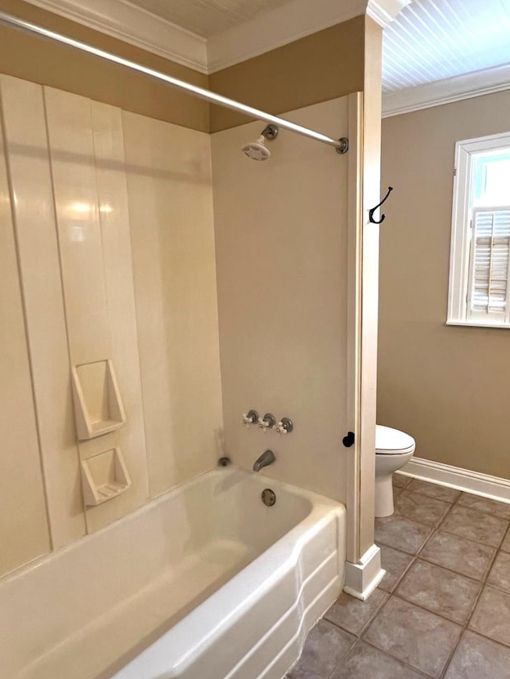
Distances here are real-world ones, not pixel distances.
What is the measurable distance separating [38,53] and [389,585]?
2.44m

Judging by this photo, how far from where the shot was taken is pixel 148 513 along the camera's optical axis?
6.22 feet

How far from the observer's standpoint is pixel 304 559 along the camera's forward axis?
1648mm

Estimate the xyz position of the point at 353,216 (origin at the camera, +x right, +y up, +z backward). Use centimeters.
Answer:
(37, 46, -169)

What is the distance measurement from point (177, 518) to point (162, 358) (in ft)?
2.38

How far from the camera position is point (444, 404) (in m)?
2.79

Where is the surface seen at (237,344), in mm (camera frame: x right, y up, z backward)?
(-84, -23, -2155)

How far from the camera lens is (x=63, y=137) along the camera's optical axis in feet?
5.02

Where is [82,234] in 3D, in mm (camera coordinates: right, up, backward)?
(-611, 375, -1608)

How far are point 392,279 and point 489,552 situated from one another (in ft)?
5.29

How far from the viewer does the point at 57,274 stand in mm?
1549

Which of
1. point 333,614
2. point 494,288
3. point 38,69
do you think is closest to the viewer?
point 38,69

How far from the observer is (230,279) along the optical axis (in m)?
2.11

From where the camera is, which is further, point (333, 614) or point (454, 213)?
point (454, 213)

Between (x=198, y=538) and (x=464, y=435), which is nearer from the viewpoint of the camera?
(x=198, y=538)

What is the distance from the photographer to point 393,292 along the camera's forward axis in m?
2.90

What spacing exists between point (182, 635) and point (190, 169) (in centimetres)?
175

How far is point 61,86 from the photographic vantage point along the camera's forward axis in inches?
60.1

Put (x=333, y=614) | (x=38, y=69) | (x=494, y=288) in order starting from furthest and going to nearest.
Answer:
(x=494, y=288) → (x=333, y=614) → (x=38, y=69)

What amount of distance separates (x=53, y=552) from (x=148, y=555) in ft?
1.39

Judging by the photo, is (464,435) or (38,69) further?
(464,435)

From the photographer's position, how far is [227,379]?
223 centimetres

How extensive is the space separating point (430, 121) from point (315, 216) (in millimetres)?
1371
